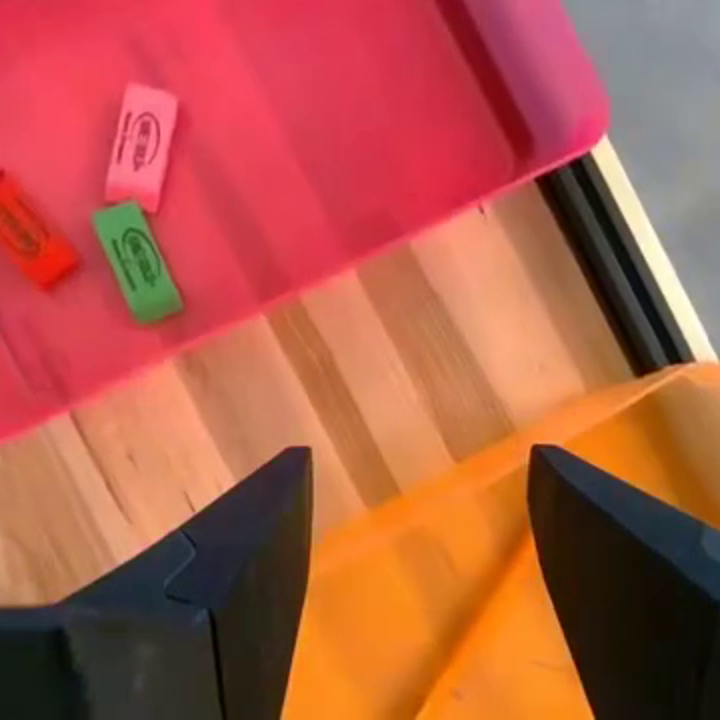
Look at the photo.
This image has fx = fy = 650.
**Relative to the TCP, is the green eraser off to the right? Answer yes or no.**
No.

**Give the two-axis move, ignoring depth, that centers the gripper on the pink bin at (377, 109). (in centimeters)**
0.7 cm to the left and 6.0 cm up.

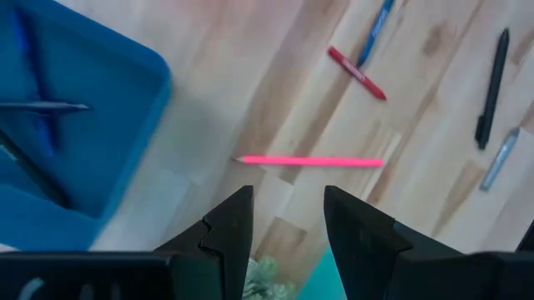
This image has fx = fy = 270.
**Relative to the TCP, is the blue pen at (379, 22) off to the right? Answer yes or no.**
Yes.

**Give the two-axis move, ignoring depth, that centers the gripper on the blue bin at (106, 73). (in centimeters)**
17.1 cm to the left and 3.8 cm up.

